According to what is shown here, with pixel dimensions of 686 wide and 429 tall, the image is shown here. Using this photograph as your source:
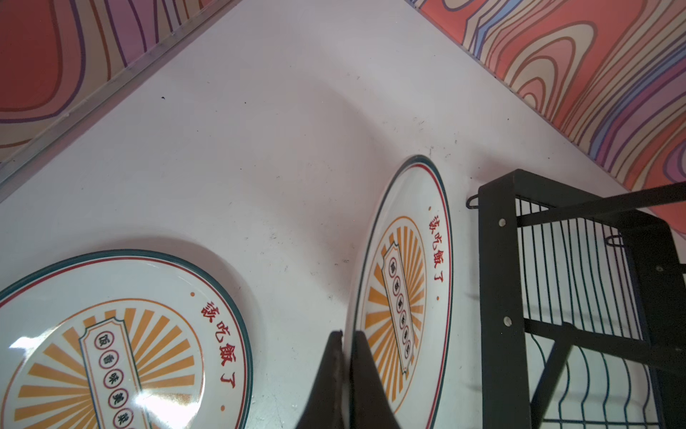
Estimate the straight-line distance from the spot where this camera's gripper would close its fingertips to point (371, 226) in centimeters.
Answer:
4.6

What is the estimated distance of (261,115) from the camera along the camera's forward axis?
0.903 ft

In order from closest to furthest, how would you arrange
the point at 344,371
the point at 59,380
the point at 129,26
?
1. the point at 344,371
2. the point at 59,380
3. the point at 129,26

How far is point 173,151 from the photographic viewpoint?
240mm

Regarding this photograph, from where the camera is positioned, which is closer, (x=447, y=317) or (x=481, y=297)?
(x=447, y=317)

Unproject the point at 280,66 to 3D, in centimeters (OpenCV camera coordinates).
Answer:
(-8.0, -16.6, 29.7)

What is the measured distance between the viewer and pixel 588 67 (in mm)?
373

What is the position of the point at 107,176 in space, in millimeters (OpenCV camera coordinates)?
(-218, -29, 219)

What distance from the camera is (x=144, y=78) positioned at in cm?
25.2

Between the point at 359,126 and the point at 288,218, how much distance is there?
0.14m

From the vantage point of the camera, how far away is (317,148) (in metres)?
0.28

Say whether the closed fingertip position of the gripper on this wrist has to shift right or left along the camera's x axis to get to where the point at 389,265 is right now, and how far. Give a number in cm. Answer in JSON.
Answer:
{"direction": "right", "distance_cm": 2.8}

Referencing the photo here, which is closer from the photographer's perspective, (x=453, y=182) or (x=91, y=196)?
(x=91, y=196)

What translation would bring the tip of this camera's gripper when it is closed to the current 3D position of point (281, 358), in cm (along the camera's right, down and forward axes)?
(-5.9, 7.8, 12.9)

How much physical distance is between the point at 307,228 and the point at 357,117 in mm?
150

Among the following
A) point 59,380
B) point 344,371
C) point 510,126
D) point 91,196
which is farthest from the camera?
point 510,126

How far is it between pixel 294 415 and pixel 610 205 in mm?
307

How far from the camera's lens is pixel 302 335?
23.2 centimetres

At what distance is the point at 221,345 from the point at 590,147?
2.159 ft

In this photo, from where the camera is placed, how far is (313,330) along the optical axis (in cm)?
23.6

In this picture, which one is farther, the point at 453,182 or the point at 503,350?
the point at 453,182

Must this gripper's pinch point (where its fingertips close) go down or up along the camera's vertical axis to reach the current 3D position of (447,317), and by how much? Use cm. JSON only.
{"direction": "down", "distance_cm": 3.1}

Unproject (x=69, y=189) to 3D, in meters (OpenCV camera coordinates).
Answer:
(-0.241, -0.017, 0.209)

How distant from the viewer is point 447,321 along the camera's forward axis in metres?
0.20

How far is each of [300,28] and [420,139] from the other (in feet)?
0.70

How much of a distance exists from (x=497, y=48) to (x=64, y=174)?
0.59 meters

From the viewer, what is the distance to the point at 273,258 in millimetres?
241
